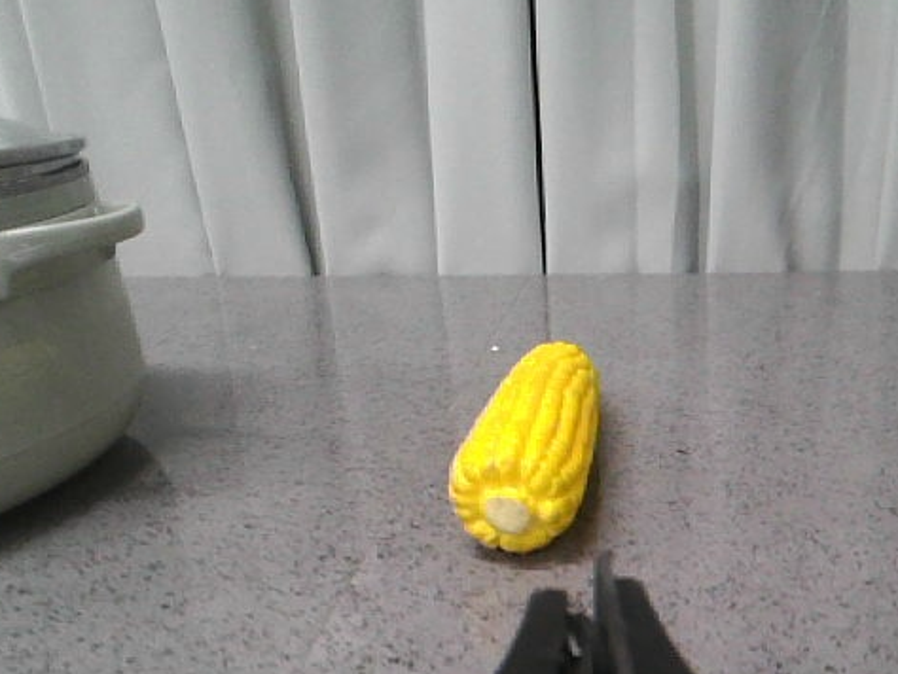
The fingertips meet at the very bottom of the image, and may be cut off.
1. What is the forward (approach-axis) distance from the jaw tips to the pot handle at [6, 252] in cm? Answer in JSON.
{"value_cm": 24.7}
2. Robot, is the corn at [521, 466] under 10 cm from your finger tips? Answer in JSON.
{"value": false}
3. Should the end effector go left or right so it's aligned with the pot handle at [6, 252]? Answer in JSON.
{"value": "left"}
